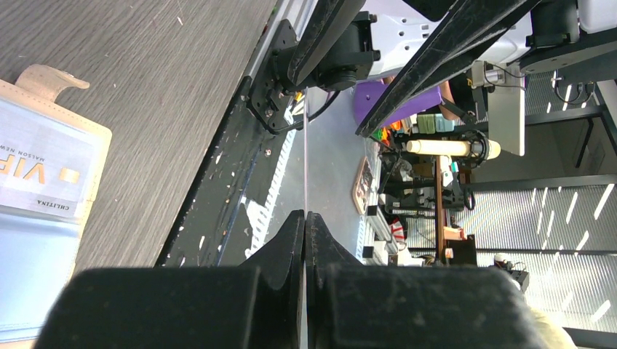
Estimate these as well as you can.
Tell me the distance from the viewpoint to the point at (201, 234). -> 32.1 centimetres
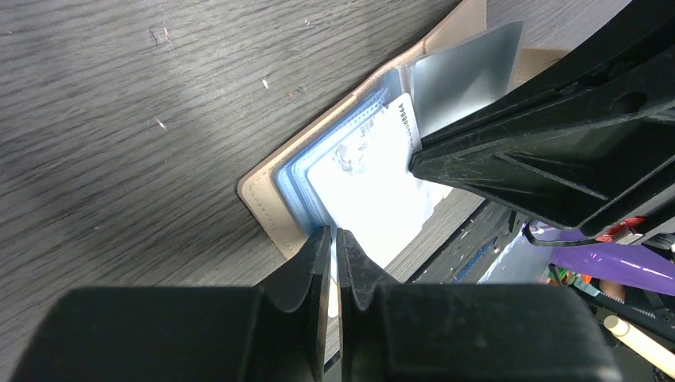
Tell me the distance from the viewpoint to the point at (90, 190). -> 8.8 centimetres
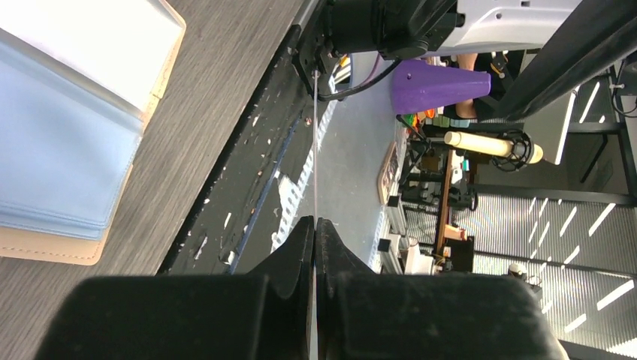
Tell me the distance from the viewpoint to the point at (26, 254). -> 14.2 centimetres
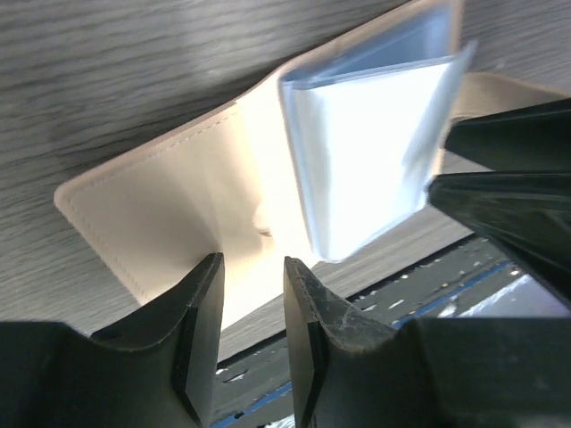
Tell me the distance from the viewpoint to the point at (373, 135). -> 14.7 centimetres
